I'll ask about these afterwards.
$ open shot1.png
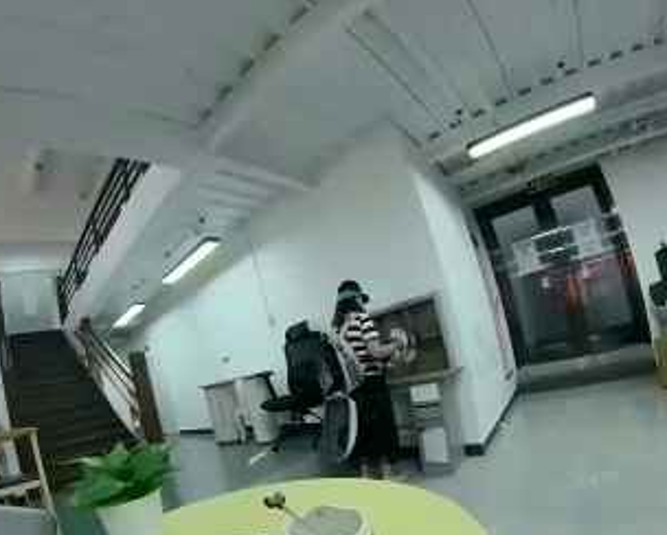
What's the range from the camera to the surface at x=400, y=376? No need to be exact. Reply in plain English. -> 2.6 meters.
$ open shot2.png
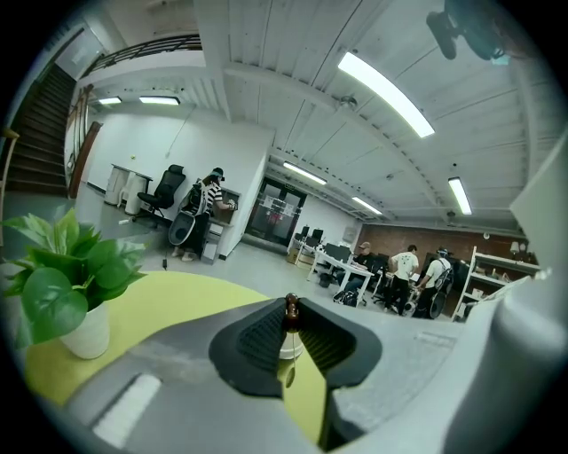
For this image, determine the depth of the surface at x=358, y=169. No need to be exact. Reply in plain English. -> It's 2.6 meters away.
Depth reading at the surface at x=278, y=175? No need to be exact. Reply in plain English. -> The depth is 4.1 meters.
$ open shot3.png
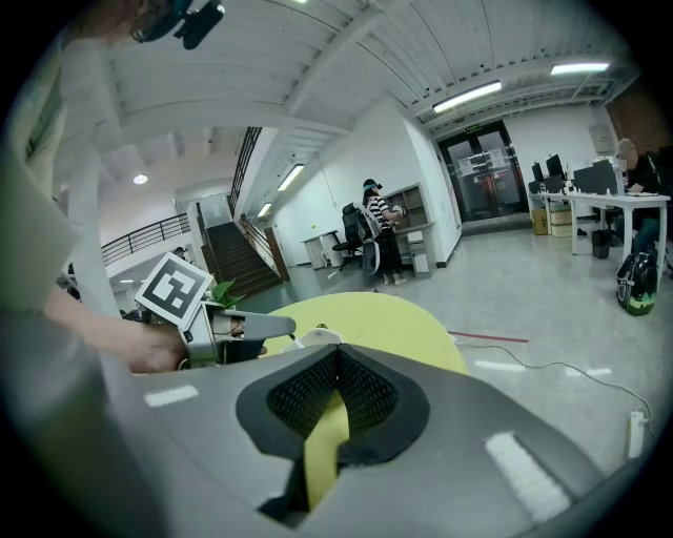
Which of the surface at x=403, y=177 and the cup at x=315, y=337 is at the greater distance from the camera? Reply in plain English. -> That's the surface at x=403, y=177.
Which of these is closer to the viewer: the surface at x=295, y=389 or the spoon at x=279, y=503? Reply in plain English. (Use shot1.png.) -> The closer one is the spoon at x=279, y=503.
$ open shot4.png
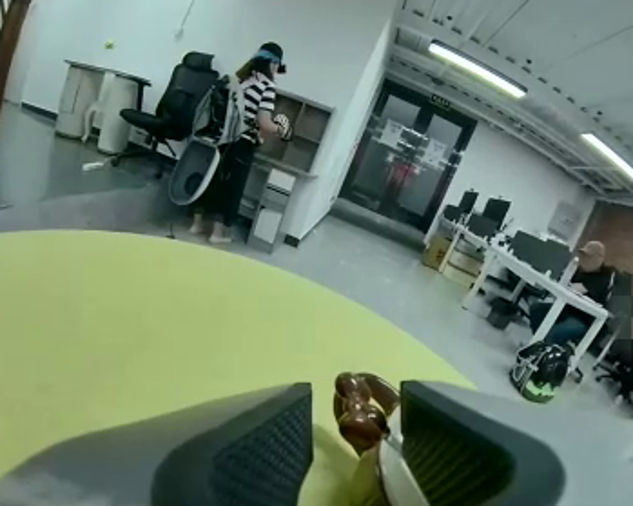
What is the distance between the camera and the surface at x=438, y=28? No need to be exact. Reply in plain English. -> The camera is 2.2 meters from the surface at x=438, y=28.
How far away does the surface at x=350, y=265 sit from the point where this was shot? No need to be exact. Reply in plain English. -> 2.6 meters from the camera.
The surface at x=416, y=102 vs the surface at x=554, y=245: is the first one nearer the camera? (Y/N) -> N
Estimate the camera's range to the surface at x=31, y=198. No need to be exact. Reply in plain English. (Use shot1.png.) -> Approximately 5.9 meters.
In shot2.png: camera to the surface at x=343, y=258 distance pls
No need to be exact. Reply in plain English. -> About 2.1 meters.
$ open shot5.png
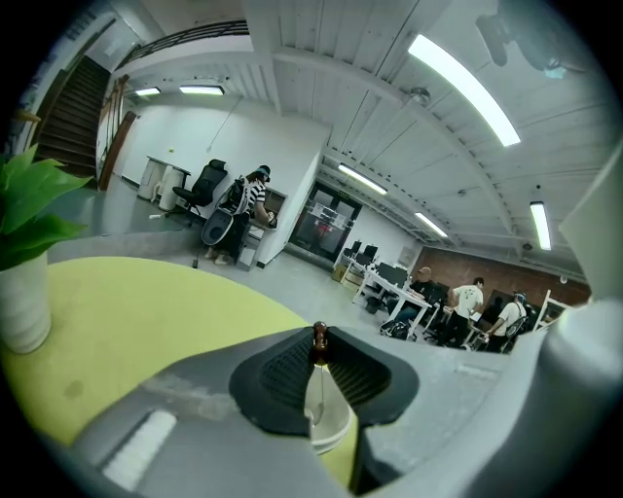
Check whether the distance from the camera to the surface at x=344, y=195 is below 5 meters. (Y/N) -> Y
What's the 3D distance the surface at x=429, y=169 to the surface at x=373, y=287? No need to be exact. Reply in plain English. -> Best guess: 3.3 meters.
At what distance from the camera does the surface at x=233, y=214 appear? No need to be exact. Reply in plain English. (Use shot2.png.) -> 2.3 meters or so.
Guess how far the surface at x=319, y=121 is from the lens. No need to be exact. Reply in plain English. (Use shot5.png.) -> 2.1 meters or so.
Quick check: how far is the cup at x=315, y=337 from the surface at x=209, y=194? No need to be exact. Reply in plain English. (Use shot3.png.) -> About 8.6 meters apart.
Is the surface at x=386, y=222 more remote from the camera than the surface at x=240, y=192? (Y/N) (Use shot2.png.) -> Y
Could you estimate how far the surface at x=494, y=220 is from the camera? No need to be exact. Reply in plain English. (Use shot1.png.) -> About 4.5 meters.
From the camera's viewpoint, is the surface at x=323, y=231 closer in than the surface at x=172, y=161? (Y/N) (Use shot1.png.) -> N
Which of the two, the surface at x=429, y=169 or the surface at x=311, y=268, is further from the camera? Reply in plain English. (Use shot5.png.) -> The more distant is the surface at x=311, y=268.
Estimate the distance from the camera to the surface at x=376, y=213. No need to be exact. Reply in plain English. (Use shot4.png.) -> Maybe 4.2 meters.
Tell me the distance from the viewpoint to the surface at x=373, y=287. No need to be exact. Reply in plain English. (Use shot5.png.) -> It's 4.1 meters away.
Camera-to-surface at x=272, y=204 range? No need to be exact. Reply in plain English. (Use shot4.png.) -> I'd estimate 2.1 meters.
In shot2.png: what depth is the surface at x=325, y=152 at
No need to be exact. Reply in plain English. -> 2.5 meters, roughly.
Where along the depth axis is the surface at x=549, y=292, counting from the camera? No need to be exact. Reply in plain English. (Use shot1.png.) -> I'd say 3.9 meters.
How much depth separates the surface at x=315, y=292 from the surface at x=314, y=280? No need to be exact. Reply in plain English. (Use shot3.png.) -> My estimate is 0.6 meters.
